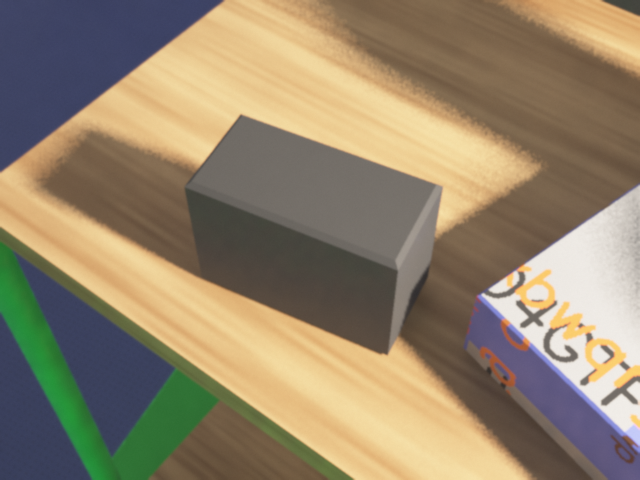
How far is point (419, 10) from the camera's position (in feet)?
1.08

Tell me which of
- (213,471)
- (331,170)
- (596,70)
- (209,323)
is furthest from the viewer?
(213,471)

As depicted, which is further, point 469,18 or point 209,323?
point 469,18

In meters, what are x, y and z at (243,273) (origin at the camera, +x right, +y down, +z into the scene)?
(-0.021, 0.009, 0.239)

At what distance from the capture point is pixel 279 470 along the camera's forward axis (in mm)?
499

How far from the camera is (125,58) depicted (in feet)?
6.55

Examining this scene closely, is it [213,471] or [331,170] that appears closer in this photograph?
[331,170]

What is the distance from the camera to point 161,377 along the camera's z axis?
4.917 feet

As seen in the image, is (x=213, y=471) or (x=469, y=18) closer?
(x=469, y=18)

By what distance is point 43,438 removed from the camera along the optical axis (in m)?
1.43

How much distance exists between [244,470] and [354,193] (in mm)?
321

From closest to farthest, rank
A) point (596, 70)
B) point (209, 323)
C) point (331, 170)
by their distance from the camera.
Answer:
point (331, 170) → point (209, 323) → point (596, 70)

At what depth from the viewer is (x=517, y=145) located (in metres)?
0.29

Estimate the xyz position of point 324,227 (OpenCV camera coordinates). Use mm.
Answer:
(1, -3, 210)

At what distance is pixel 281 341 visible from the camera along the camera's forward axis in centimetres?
24.1

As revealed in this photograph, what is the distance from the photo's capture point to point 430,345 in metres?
0.24

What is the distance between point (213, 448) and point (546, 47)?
30.7 cm

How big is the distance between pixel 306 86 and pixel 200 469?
278mm

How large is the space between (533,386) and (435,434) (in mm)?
28

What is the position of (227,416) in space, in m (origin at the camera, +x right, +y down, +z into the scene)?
(-0.055, 0.106, 0.519)

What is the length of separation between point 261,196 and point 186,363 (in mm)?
56

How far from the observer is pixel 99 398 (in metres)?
1.48

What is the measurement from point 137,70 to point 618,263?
178mm
